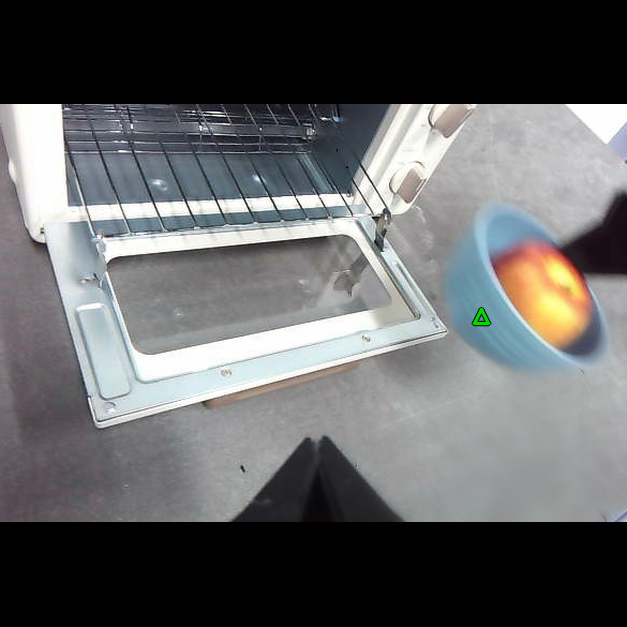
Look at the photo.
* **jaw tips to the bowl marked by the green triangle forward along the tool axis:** 21.0 cm
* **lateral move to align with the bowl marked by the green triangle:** right by 11.1 cm
